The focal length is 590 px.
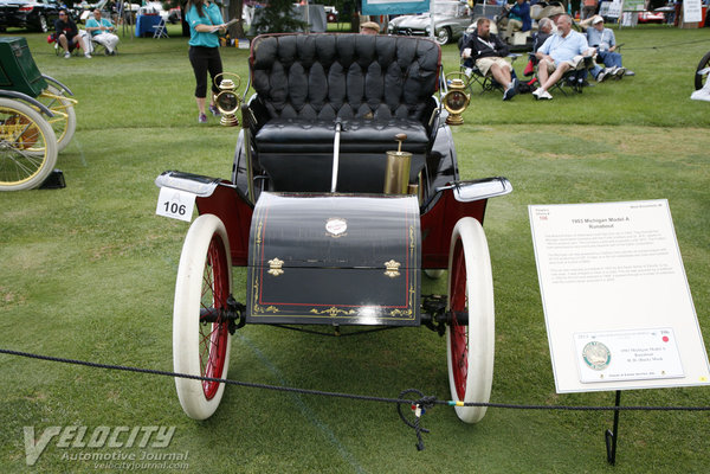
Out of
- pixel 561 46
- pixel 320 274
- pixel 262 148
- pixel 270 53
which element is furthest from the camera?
pixel 561 46

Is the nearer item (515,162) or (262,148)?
(262,148)

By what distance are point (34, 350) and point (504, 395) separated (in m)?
2.41

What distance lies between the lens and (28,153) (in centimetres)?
553

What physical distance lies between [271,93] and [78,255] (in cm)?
181

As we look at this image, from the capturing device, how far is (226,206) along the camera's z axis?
2852mm

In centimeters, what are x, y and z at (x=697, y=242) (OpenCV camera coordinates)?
(258, 4, 443)

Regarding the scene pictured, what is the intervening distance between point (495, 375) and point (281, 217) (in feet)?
4.37

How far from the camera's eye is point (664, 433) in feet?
8.30

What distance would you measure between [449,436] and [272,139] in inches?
75.4

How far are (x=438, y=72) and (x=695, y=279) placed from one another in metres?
2.18

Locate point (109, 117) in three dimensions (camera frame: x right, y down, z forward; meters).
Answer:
(-3.59, -1.74, 8.62)

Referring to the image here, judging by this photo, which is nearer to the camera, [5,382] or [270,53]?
[5,382]

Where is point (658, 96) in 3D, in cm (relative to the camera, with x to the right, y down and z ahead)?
(501, -232, 973)

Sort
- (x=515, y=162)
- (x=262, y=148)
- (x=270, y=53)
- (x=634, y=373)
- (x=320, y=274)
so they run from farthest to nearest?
(x=515, y=162), (x=270, y=53), (x=262, y=148), (x=320, y=274), (x=634, y=373)

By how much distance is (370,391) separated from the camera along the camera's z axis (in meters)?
2.82

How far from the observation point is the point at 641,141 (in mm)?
7270

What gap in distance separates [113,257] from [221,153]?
282cm

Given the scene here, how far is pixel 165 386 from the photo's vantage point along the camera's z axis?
2.83 metres

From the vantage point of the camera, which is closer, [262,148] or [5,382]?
[5,382]

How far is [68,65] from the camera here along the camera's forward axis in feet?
47.1

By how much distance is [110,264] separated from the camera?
4086 mm

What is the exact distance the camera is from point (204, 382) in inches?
100
